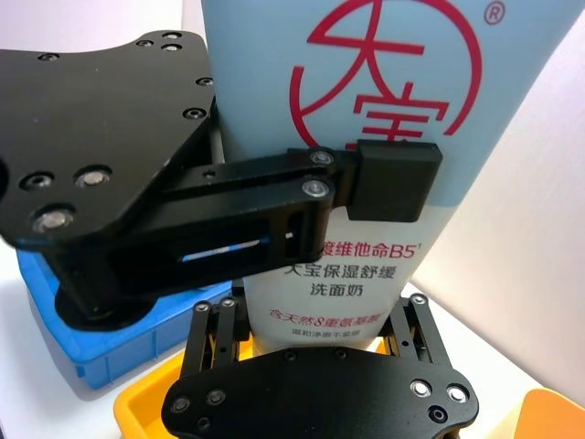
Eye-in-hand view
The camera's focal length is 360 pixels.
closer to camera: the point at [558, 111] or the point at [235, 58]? point at [235, 58]
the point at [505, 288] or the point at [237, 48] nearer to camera point at [237, 48]
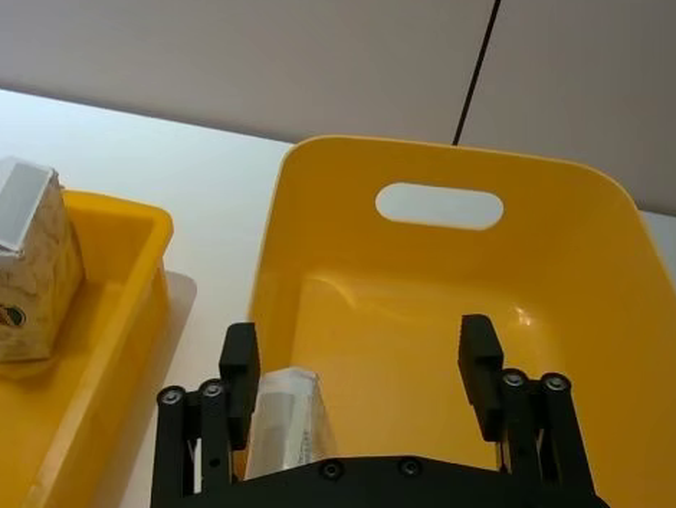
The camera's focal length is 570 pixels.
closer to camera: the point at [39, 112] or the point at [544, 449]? point at [544, 449]
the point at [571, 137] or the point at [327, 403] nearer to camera point at [327, 403]
